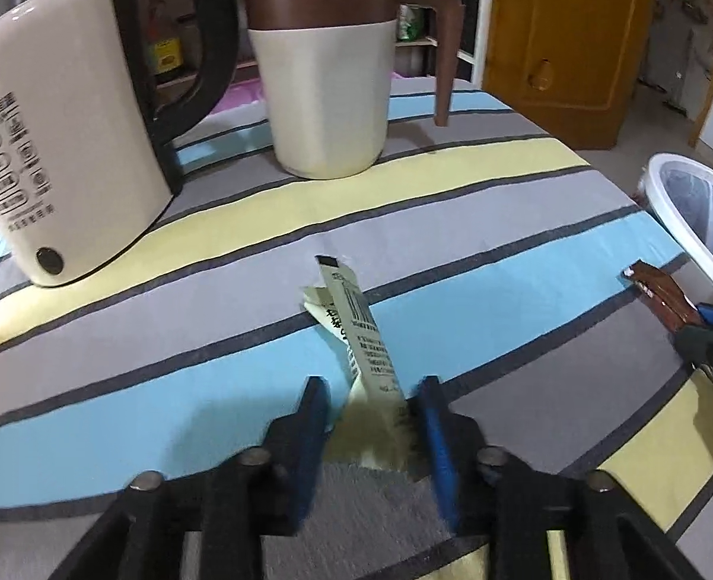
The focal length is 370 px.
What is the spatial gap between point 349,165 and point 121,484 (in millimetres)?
204

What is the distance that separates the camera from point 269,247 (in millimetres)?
180

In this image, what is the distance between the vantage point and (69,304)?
0.161 meters

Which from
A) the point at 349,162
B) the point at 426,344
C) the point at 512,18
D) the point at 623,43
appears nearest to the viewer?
the point at 426,344

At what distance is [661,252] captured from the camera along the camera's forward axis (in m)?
0.170

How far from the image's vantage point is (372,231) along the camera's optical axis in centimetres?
18.4

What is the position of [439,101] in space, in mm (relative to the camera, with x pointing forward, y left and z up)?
(198, -50, 116)

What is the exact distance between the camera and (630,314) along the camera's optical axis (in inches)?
5.61

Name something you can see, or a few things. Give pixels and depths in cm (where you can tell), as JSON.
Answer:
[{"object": "cream kettle", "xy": [54, 144]}, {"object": "pale green sachet wrapper", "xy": [365, 328], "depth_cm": 12.9}, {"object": "cream-and-brown mug", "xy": [327, 85], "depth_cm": 16.7}]

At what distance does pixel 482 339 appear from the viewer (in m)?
0.140

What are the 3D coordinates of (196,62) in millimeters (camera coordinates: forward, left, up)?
(849, 483, 670)

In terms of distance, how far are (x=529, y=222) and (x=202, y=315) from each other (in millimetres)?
176

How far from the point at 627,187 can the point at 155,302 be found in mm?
1573

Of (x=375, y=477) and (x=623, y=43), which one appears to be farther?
(x=623, y=43)

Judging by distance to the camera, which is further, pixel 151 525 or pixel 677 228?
pixel 677 228

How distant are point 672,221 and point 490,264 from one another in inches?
6.78

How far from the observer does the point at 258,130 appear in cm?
26.9

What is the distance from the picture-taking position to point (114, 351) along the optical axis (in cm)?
14.2
